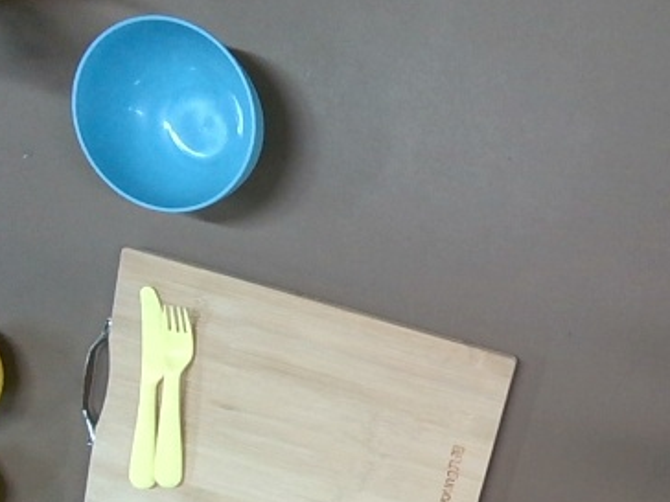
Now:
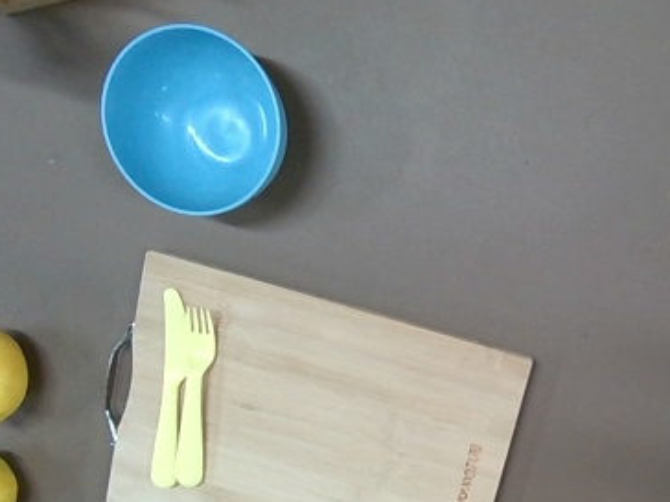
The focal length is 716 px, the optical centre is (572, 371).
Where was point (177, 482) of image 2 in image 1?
[156, 483]
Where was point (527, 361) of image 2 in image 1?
[510, 360]
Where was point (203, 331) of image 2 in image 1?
[180, 330]
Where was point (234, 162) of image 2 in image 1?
[210, 157]
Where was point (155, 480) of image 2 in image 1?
[133, 481]
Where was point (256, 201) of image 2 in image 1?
[233, 197]
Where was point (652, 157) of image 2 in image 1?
[638, 152]
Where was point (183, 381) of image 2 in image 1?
[160, 380]
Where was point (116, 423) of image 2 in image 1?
[94, 423]
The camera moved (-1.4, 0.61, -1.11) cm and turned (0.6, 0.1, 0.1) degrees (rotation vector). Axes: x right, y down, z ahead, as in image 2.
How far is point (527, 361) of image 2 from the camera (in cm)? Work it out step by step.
Same point in image 1: (510, 360)
Lens distortion: small
Corrected for the turn = (510, 360) rotated by (-0.6, -0.1, -0.1) degrees = (509, 368)
Shift in x = 509 - 527 = -18 px
Pixels from centre = 509 - 572 = -63 px
Depth = (focal length * move right - pixels from centre * move ahead) / shift = (716 * (-1.4) - (-63) * (-1.11)) / (-18) = (-1002.4 - 69.93) / (-18) = -1072.33 / (-18) = 59.6 cm
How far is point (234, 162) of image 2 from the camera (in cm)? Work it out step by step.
Same point in image 1: (210, 157)
Lens distortion: small
Corrected for the turn = (210, 157) rotated by (-0.6, -0.1, -0.1) degrees = (209, 166)
Shift in x = 209 - 234 = -25 px
Pixels from centre = 209 - 572 = -363 px
Depth = (focal length * move right - pixels from centre * move ahead) / shift = (716 * (-1.4) - (-363) * (-1.11)) / (-25) = (-1002.4 - 402.93) / (-25) = -1405.33 / (-25) = 56.2 cm
